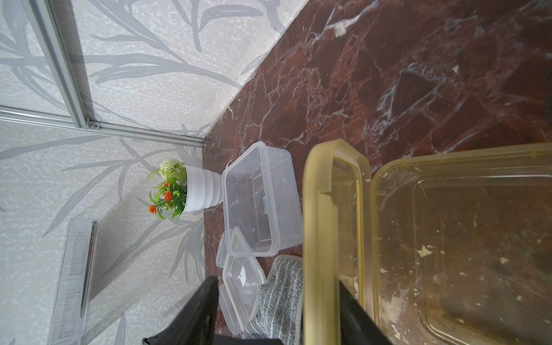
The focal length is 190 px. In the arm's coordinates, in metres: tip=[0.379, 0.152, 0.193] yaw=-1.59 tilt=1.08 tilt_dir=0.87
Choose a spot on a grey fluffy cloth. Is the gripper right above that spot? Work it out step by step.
Grey fluffy cloth: at (277, 324)
Where the gripper would land: (417, 241)
Error right in the image: about -0.144 m
Error up in the image: about -0.118 m
Image right, in the arm's axes = (cos(yaw), sin(yaw)) = (cos(-1.59), sin(-1.59)) = (-0.019, -1.000)
Image up, in the arm's axes = (-sin(yaw), cos(yaw)) = (1.000, -0.019)
Move = error right * image right + error up * image up = -0.144 * (-0.019, -1.000) + (-0.118) * (1.000, -0.019) = (-0.115, 0.146) m
Goal = tip + move = (0.379, 0.152) + (-0.115, 0.146) = (0.264, 0.298) m
Length of the move = sqrt((-0.115)^2 + 0.146^2) = 0.186 m
Lined up (within 0.02 m)? 0.186 >= 0.02, so no
